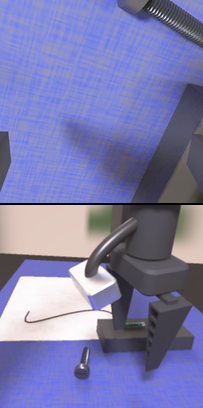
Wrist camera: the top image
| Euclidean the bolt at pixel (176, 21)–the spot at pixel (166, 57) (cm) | 3 |
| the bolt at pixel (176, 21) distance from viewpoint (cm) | 15 |
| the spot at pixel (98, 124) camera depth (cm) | 19 |
